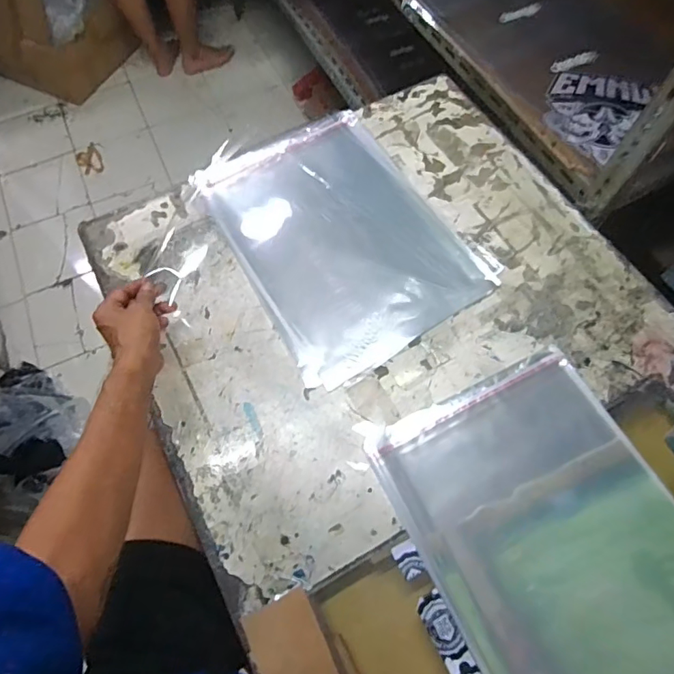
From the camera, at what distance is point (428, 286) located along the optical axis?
717mm

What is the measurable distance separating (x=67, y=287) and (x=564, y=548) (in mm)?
1635

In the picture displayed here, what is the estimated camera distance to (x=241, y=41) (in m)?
2.20

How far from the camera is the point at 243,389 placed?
2.171ft

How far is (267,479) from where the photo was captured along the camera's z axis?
2.003 feet

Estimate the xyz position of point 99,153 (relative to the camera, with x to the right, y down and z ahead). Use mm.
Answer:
(-921, -712, 1887)

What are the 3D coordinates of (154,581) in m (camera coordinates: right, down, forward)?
(-0.206, 0.276, 0.549)

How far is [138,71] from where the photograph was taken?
2.05 m

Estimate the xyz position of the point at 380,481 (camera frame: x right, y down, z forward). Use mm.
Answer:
(54, 180, 605)

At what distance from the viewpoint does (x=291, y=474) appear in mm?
613

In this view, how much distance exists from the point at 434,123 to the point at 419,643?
0.79 meters

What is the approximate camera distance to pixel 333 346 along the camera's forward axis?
0.69 metres

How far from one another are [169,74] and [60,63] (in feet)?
1.33

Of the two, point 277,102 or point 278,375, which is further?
point 277,102

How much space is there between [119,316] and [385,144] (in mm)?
538

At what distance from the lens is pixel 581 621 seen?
2.341 feet

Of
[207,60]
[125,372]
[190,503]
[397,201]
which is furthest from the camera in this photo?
[207,60]

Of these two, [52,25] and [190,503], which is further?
[52,25]

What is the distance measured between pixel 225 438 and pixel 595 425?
48.6 cm

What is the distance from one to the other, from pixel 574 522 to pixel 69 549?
2.144 feet

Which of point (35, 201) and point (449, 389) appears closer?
point (449, 389)

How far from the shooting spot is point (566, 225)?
29.88 inches

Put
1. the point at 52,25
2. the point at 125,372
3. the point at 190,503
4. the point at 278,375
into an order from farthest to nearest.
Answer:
the point at 52,25, the point at 278,375, the point at 190,503, the point at 125,372
